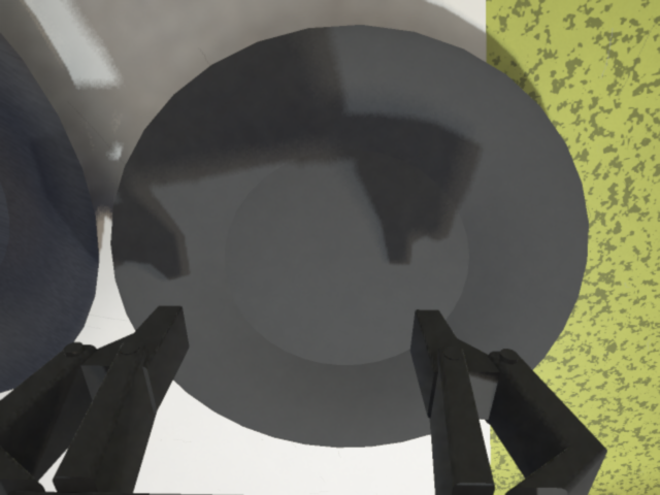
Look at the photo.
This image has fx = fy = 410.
Find the distance between the plate at x=347, y=227 and the camera. Round it.
Answer:
approximately 15 cm
The surface at x=142, y=59 — depth? Round it.
Answer:
approximately 13 cm
Range to the surface at x=348, y=390? Round it.
Answer:
approximately 18 cm
Quick one: depth of the surface at x=316, y=260? Round it.
Answer:
approximately 16 cm
